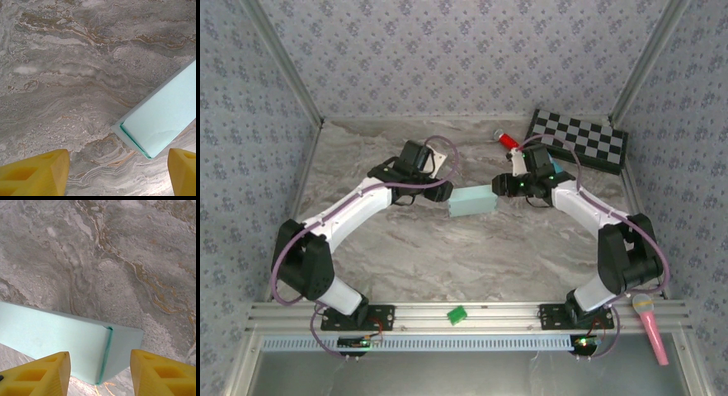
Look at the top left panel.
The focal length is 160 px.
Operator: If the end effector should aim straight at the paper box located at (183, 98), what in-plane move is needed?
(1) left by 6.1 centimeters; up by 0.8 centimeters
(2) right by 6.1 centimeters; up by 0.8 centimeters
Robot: (2)
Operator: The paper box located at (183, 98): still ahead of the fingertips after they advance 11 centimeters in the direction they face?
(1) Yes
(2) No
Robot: (2)
